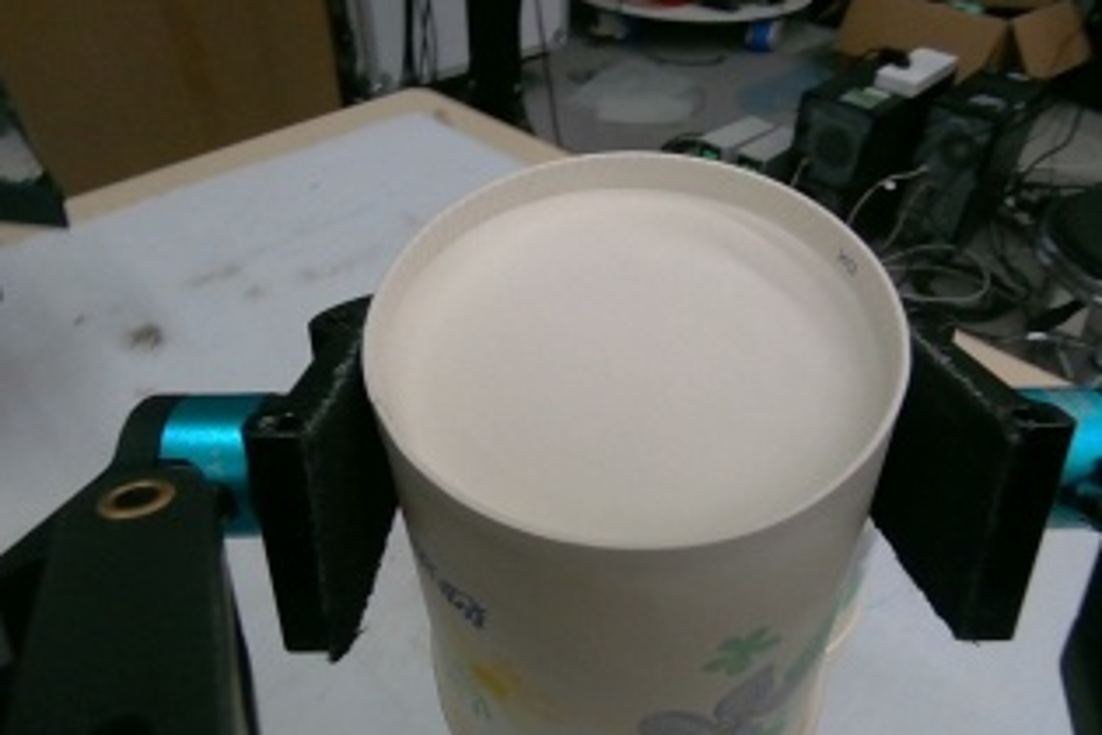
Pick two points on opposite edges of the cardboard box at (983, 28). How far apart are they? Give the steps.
True size ~ 71.9 cm
Endpoints: (851, 3), (1088, 48)
Apparent size = sqrt((1088 - 851)**2 + (48 - 3)**2) = 241 px
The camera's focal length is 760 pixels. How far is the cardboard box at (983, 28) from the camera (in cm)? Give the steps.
Distance from the camera = focal length * true size / apparent size = 760 * 71.9 / 241 = 226.7 cm
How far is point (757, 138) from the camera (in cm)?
190.7
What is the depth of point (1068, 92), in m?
2.46
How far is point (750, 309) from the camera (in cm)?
8.8
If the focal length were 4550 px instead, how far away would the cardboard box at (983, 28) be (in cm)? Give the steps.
Distance from the camera = focal length * true size / apparent size = 4550 * 71.9 / 241 = 1357.4 cm
